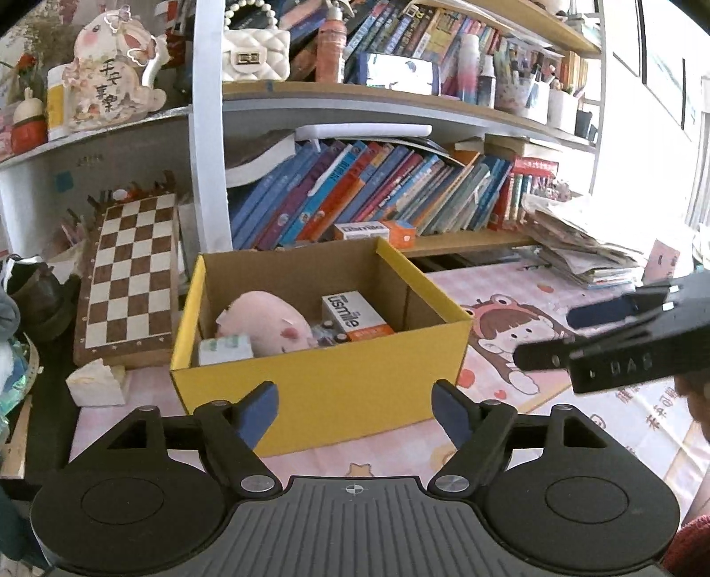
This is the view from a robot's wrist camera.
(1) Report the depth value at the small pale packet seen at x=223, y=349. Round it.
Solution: I'd estimate 25 cm.
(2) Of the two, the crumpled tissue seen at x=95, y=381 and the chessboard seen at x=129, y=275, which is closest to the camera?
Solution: I'd say the crumpled tissue.
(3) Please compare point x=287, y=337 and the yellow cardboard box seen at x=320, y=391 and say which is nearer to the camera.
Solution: The yellow cardboard box seen at x=320, y=391, I think.
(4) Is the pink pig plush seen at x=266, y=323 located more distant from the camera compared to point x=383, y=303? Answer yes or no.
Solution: No
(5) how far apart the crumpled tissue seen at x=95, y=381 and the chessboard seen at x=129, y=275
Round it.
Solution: I get 15 cm.
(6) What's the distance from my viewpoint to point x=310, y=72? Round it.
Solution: Somewhere near 44 cm.
